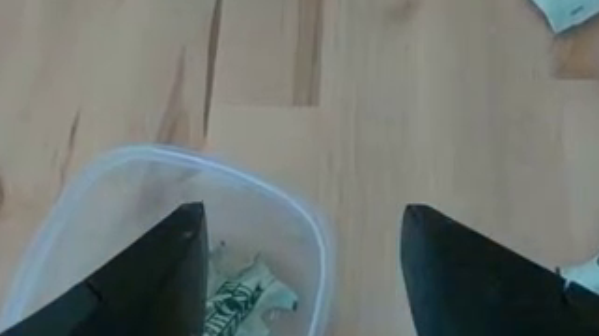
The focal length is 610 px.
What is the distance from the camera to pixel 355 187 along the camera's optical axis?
0.737 ft

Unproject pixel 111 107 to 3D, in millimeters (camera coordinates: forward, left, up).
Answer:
(242, 78, 25)

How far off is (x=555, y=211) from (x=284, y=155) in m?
0.10

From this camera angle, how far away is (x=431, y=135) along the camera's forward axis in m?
0.23

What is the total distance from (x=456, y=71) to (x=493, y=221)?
0.06 metres

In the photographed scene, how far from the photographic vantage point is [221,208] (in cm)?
22.5

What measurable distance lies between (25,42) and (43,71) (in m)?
0.02

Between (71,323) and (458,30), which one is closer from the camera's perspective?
(71,323)

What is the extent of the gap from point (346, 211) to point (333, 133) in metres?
0.03

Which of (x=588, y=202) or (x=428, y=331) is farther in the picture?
(x=588, y=202)

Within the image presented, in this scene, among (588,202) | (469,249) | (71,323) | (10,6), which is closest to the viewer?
(71,323)

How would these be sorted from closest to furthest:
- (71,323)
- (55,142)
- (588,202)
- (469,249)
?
(71,323), (469,249), (588,202), (55,142)

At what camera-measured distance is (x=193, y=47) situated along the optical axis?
0.25 metres

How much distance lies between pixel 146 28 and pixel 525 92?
15.5 cm

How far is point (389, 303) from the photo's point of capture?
0.691 feet

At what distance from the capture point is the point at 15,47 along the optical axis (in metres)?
0.25

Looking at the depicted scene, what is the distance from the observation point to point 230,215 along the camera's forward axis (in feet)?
0.73

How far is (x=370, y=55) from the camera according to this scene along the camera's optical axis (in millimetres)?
241

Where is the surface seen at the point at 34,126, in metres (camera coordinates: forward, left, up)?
(0.241, 0.110, 0.017)

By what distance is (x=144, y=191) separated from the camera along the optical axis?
0.23 meters

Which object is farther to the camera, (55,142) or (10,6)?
(10,6)

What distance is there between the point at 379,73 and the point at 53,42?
141mm

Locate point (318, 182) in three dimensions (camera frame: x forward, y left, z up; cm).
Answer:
(22.6, -0.6, -0.5)
